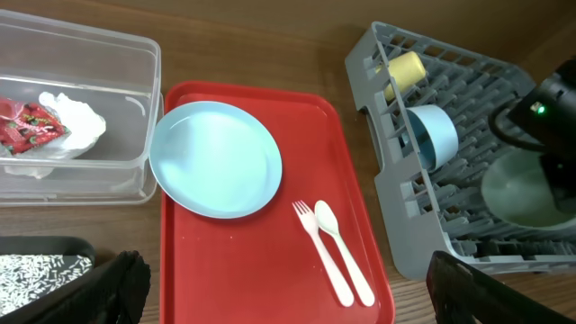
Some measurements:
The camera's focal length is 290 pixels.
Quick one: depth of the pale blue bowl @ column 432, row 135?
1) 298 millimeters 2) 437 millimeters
2

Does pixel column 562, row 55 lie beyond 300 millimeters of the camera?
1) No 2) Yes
2

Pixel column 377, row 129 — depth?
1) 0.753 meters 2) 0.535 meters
2

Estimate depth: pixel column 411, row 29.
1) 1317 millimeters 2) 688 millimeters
2

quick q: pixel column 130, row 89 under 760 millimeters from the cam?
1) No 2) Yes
2

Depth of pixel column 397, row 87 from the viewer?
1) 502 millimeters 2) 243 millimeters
1

